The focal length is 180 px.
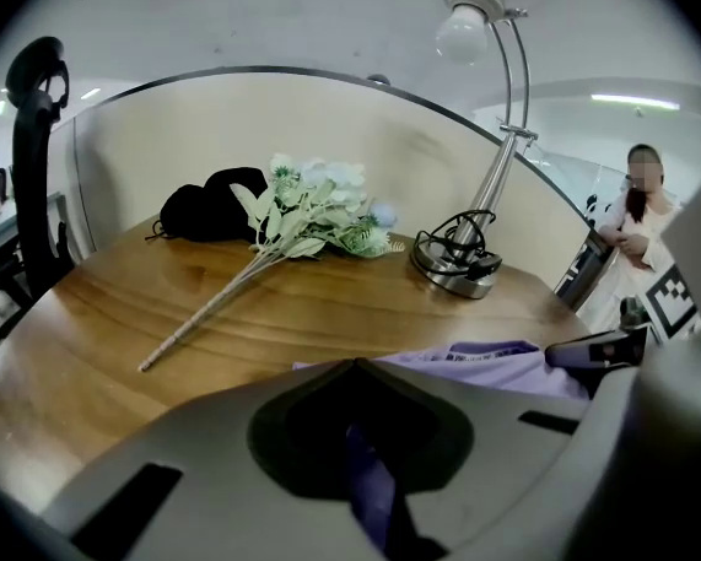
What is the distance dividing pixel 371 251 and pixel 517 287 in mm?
359

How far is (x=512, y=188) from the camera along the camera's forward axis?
0.313m

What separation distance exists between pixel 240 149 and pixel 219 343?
0.341m

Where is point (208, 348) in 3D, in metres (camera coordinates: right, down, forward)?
(-0.100, 0.049, 0.109)

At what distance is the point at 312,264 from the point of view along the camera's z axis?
0.718ft

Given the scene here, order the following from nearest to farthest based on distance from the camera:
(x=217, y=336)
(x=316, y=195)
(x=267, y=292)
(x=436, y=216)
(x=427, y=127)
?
1. (x=217, y=336)
2. (x=267, y=292)
3. (x=316, y=195)
4. (x=427, y=127)
5. (x=436, y=216)

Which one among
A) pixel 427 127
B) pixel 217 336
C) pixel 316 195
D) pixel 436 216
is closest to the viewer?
pixel 217 336

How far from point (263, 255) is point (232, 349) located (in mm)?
86

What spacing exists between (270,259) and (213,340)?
0.086 m

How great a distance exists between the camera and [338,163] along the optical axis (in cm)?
18.7

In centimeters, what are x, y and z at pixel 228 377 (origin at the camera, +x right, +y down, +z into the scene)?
(-7.8, 6.3, 10.0)

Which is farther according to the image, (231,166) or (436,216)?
(436,216)

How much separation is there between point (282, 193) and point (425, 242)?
0.232 metres

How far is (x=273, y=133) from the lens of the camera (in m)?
0.256

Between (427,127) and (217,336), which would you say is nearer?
(217,336)

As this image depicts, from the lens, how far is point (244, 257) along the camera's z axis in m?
0.199

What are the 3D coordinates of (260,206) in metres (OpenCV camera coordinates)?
(-0.093, -0.075, 0.171)

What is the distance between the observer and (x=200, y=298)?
0.138 meters

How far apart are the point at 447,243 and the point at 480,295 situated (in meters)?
0.095

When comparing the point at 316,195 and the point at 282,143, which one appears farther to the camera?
the point at 282,143

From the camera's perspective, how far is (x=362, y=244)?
0.228 m

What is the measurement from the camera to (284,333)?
138mm

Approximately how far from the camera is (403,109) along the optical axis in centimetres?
24.1
